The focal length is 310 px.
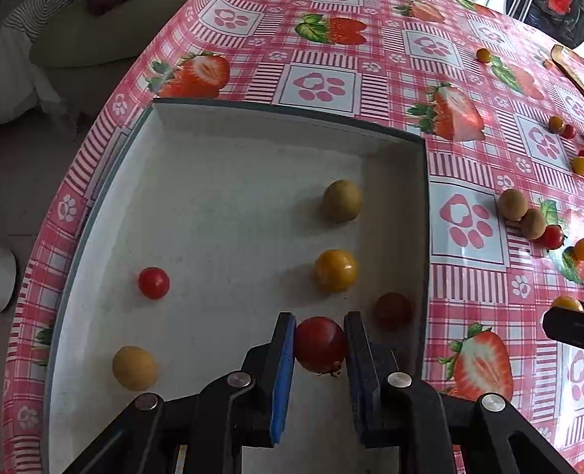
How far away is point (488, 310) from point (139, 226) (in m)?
0.25

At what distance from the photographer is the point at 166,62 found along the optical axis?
9.74 inches

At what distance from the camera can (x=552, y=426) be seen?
13.6 centimetres

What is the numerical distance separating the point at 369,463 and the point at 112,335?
180 millimetres

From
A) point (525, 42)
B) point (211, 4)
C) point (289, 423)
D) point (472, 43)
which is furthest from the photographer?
point (525, 42)

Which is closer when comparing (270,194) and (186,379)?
(186,379)

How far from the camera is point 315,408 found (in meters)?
0.15

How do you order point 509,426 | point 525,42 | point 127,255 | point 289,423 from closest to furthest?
1. point 509,426
2. point 289,423
3. point 127,255
4. point 525,42

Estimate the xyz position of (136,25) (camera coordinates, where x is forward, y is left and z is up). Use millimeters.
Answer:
(572, 413, 539)

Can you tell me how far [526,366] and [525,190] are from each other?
0.15 metres

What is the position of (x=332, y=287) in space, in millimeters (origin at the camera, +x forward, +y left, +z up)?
(169, -22, -28)

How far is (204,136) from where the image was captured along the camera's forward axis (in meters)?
0.23

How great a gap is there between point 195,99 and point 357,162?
5.19 inches

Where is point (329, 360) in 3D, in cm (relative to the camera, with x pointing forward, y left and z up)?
(10.3, -1.3, -4.4)

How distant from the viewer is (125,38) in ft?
1.96

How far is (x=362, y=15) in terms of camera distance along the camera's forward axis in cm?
32.4

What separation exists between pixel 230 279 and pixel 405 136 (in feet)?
0.50

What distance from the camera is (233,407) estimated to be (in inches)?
2.58

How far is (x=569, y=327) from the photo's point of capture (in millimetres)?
105

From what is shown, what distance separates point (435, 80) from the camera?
0.877 feet

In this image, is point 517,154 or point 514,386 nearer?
point 514,386

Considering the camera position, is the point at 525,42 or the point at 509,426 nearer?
the point at 509,426

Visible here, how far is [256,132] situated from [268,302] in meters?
0.13
